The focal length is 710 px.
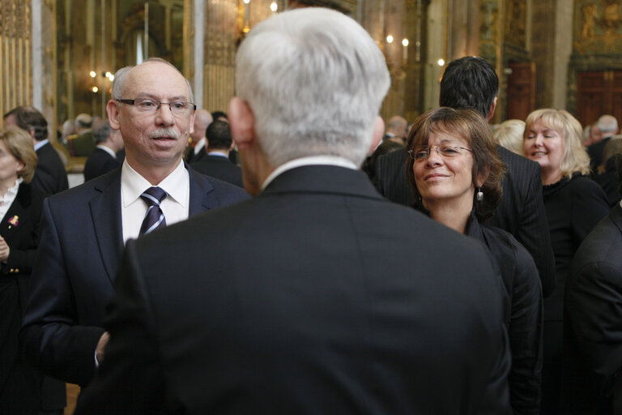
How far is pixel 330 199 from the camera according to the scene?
1.19 meters

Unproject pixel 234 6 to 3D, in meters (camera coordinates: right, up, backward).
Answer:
(-1.10, 2.89, -10.21)

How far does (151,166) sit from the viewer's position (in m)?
2.36

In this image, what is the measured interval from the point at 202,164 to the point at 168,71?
3.13m

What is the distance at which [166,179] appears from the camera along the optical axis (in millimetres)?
2373

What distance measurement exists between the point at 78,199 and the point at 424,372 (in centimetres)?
143

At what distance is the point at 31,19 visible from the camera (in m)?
7.93

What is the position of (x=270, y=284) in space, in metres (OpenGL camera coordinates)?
(-0.06, -0.12, -1.10)

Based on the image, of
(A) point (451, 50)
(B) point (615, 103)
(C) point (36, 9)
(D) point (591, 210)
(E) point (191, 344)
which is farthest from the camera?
(B) point (615, 103)

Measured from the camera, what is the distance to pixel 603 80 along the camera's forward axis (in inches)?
833

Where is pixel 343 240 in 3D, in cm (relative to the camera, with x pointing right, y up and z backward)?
(5, -5, -114)

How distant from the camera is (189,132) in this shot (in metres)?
2.47

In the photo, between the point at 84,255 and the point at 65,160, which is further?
the point at 65,160

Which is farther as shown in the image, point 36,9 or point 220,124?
point 36,9

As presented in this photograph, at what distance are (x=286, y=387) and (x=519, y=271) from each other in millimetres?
1427

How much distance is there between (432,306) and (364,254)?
0.48ft

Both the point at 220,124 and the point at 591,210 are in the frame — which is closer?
the point at 591,210

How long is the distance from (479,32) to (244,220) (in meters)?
17.6

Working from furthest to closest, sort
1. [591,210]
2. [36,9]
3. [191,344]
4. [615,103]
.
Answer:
1. [615,103]
2. [36,9]
3. [591,210]
4. [191,344]

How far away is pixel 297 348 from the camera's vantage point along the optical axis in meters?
1.10

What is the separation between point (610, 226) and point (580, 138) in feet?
5.65

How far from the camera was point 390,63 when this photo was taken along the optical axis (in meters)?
13.8

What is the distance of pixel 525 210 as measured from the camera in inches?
114
